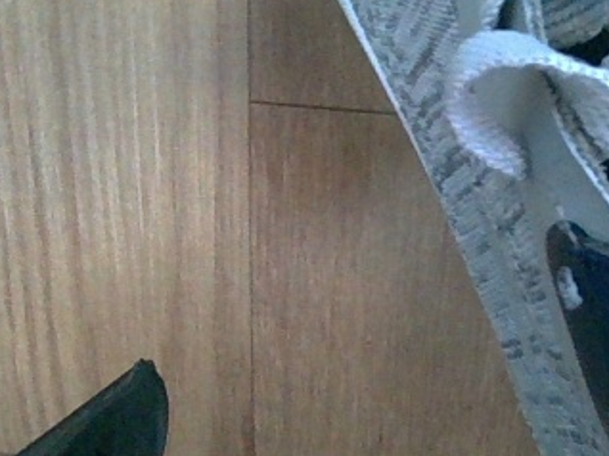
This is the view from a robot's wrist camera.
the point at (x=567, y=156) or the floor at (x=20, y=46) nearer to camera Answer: point at (x=567, y=156)
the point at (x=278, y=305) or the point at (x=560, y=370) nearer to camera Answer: point at (x=560, y=370)
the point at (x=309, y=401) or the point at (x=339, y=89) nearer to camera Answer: point at (x=339, y=89)
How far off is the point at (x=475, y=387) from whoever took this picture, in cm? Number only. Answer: 18.8
